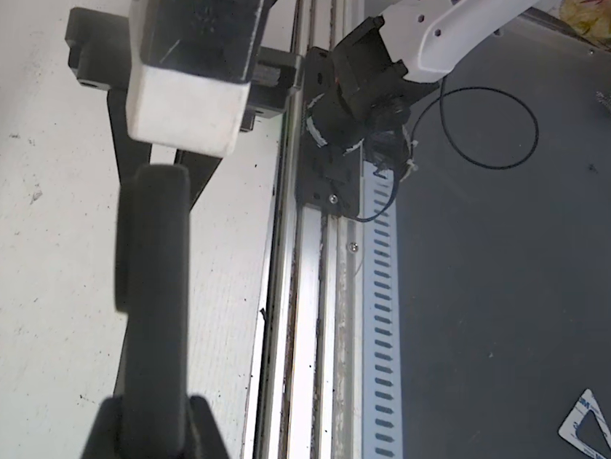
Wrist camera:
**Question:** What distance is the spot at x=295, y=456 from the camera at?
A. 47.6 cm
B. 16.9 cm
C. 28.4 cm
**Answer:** A

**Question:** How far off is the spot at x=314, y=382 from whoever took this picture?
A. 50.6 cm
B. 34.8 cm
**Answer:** A

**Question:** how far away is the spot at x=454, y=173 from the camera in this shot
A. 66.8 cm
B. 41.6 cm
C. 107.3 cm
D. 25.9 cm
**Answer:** A

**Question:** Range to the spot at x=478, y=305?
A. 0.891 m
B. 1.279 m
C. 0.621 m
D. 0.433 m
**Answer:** C

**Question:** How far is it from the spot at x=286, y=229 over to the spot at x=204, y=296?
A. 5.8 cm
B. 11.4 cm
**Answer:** B

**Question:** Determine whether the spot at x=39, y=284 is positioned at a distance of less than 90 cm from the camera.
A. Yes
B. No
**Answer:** A

